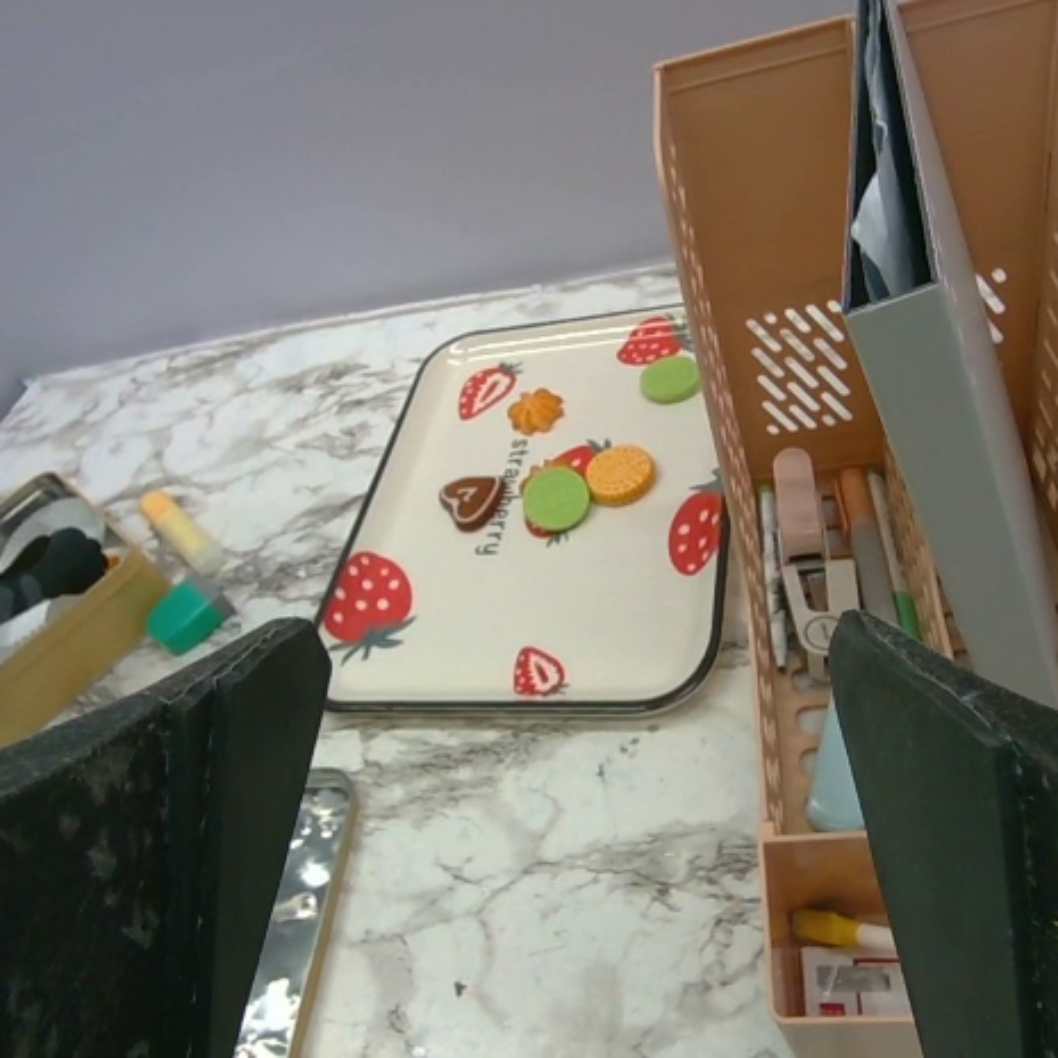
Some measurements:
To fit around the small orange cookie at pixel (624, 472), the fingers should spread 4.4 cm.
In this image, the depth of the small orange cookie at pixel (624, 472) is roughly 59.5 cm.
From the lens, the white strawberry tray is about 55.5 cm away.
